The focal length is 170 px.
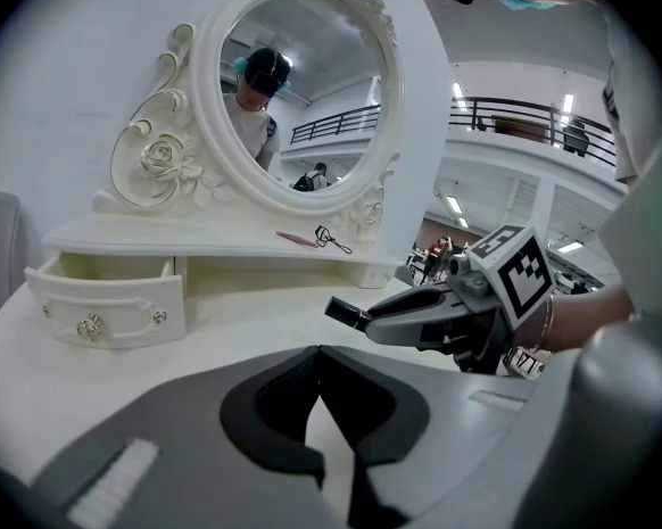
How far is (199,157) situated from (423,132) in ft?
2.598

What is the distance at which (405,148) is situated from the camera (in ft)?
1.652

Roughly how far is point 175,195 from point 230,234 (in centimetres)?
11.2

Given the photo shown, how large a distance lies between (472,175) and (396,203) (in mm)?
3421

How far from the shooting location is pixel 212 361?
14.0 cm

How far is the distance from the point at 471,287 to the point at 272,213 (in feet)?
1.092

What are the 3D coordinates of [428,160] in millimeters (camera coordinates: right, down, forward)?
(464, -487, 685)

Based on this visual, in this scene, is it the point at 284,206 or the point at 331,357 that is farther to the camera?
the point at 284,206

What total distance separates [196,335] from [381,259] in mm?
427

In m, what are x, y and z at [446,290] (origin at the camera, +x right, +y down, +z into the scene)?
(0.130, 0.029, 0.173)

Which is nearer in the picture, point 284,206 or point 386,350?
point 386,350

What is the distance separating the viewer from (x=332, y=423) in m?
0.126

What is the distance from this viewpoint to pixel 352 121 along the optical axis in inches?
146.65

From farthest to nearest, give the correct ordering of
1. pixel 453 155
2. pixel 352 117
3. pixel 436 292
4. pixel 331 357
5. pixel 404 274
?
pixel 352 117 > pixel 453 155 > pixel 404 274 > pixel 436 292 > pixel 331 357

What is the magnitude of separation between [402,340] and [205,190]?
1.134 feet

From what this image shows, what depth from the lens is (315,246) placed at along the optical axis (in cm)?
30.6

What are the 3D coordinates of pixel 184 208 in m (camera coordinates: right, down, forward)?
(-0.237, -0.091, 0.218)

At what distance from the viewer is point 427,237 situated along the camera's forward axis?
4913 millimetres

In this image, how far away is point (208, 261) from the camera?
257 mm

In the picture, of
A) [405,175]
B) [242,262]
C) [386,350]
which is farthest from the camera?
[405,175]

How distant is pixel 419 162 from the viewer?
0.619 m

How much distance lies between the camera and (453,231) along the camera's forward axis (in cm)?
450.7
